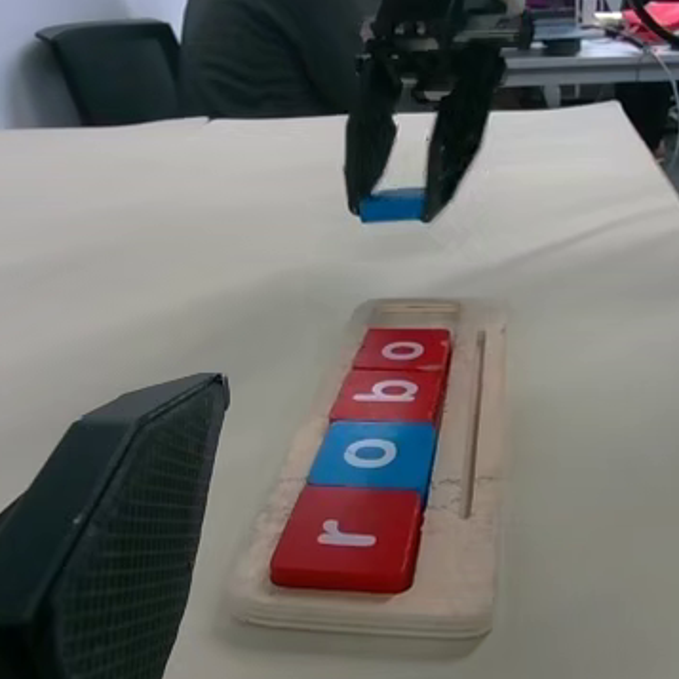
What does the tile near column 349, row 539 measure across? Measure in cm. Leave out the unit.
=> 3.1
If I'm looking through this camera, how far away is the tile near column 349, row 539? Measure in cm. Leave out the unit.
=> 17.0
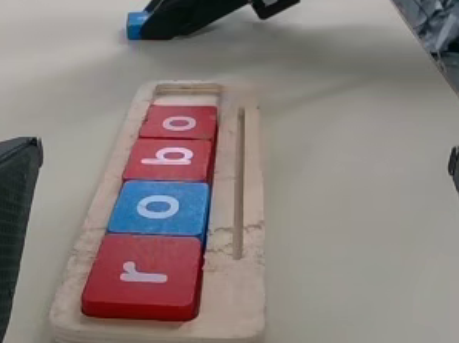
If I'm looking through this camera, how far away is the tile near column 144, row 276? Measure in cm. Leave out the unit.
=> 16.8
